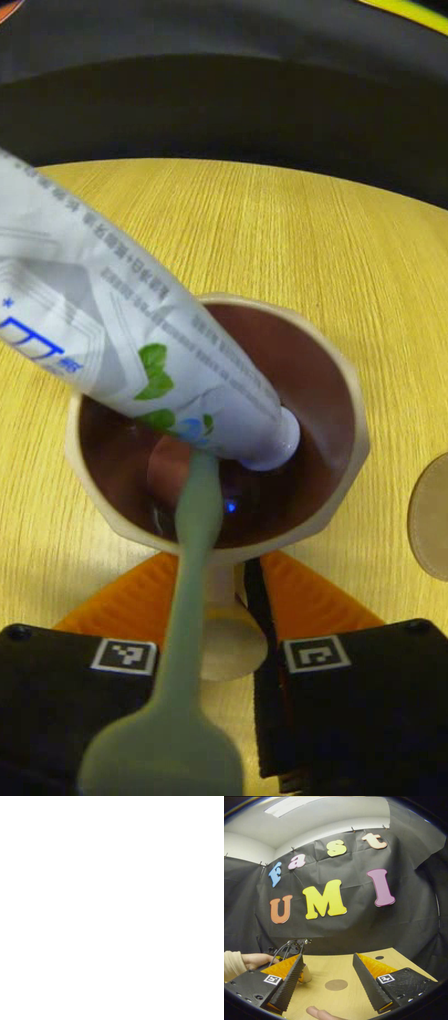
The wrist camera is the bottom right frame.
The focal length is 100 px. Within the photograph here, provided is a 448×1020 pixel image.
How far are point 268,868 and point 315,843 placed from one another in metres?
0.860

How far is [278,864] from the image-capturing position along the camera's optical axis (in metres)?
1.108

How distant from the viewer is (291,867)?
0.984m

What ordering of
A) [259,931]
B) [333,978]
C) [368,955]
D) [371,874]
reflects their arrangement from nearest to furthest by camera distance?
[333,978], [368,955], [371,874], [259,931]

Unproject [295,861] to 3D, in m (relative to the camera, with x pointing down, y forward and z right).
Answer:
(-0.629, 0.994, -0.462)

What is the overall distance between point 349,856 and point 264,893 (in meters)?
1.116

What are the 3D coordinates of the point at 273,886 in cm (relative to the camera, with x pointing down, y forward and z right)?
(-30.2, 102.1, -75.6)

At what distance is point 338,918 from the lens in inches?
28.56

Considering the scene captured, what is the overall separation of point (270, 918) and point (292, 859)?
859 mm

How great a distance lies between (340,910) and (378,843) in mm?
786

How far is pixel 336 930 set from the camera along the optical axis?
706mm

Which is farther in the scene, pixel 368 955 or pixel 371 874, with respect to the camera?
pixel 371 874

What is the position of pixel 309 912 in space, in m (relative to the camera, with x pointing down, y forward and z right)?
(0.041, 0.796, -0.211)

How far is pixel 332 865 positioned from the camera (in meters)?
0.837

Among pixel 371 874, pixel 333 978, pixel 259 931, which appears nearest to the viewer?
pixel 333 978

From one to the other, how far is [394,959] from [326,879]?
828mm

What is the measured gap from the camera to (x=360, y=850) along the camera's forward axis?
2.482 feet

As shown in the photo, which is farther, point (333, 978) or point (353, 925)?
point (353, 925)

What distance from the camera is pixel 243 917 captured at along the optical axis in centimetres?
84.7

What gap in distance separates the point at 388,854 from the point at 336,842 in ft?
1.919

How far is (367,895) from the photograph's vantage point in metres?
0.663

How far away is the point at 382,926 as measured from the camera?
0.614 meters

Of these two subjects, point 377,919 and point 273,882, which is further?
point 273,882
